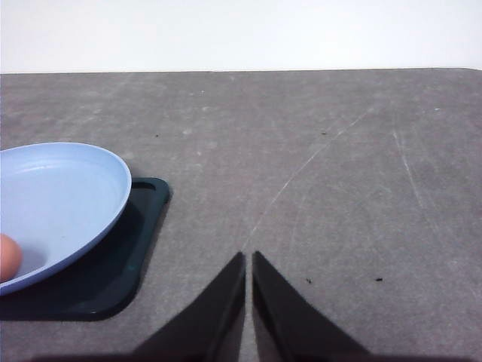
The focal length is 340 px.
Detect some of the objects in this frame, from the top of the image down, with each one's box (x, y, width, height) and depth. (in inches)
1. light blue bowl: [0, 143, 131, 152], 13.1 in
2. black tray: [0, 178, 169, 143], 10.0 in
3. orange round object: [0, 234, 23, 48], 9.6 in

